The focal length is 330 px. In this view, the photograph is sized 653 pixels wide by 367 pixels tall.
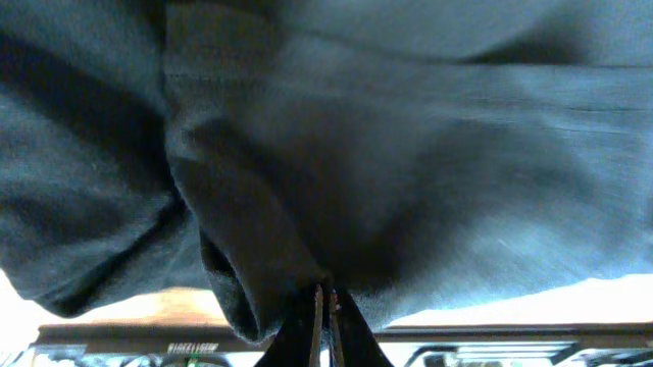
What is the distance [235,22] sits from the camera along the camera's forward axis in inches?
4.76

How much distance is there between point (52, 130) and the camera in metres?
0.127

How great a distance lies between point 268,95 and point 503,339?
0.341m

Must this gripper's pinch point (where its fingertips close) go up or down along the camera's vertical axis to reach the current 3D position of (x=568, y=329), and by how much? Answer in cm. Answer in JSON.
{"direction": "down", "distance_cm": 11.6}

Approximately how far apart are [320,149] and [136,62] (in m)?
0.081

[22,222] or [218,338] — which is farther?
[218,338]

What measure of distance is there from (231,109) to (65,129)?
6.4 centimetres

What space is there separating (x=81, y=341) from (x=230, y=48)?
0.322 m

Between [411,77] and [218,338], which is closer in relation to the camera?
[411,77]

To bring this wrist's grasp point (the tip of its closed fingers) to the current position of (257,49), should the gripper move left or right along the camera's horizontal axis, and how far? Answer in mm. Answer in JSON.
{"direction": "left", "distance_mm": 26}

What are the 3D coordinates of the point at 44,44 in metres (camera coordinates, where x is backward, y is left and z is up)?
(-0.118, 0.102, 0.051)

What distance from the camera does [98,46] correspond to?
12.1 centimetres

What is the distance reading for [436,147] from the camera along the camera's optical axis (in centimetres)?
15.8

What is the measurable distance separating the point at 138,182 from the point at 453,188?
14.5 cm

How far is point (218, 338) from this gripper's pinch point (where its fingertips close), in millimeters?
266

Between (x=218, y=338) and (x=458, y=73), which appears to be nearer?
(x=458, y=73)

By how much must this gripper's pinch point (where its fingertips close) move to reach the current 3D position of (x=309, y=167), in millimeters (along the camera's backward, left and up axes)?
(-55, 7, 41)

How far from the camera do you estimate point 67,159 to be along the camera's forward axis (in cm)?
13.2

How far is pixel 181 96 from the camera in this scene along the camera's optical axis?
0.429 ft

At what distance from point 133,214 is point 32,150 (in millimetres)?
44

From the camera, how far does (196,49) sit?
0.407 feet

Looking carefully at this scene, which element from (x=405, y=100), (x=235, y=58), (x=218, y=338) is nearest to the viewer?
(x=235, y=58)

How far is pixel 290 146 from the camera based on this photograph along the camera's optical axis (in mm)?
145

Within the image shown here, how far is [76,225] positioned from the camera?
14.2 cm

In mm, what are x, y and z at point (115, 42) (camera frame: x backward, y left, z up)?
(-121, 78, 53)

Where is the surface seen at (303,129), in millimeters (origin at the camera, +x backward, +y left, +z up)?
(-144, 11, 24)

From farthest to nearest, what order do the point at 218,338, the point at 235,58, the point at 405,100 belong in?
the point at 218,338, the point at 405,100, the point at 235,58
